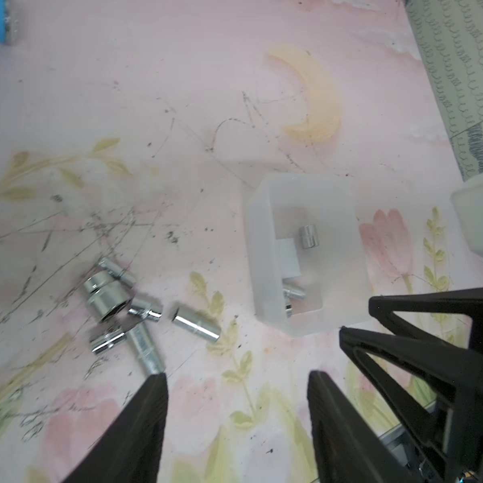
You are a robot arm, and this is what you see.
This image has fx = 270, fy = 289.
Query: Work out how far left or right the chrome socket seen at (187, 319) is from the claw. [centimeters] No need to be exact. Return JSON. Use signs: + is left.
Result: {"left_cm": 5}
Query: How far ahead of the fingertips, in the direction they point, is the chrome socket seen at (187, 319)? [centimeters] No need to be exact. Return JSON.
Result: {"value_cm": 14}
